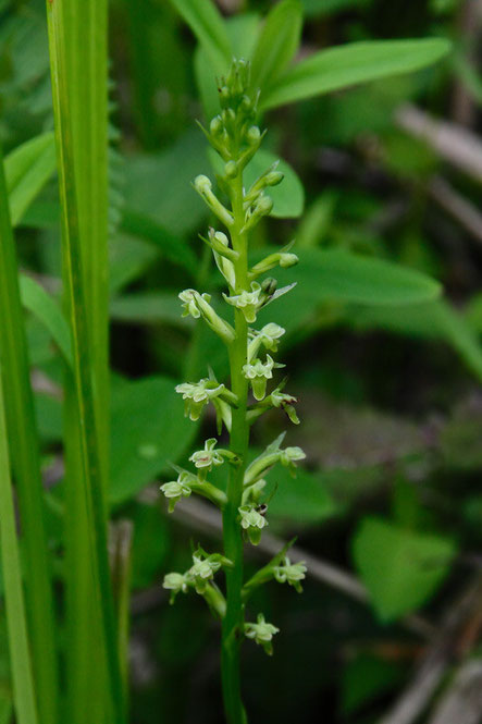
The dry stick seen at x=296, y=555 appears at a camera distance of 49 centimetres.
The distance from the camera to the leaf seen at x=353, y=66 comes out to 40 centimetres.
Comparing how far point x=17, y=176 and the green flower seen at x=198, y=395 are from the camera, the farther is point x=17, y=176.
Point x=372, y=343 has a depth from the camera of 66 centimetres.
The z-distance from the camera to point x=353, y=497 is 54 centimetres.
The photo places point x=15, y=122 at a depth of 47 centimetres.
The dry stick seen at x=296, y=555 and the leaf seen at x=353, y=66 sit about 19 centimetres from each other.
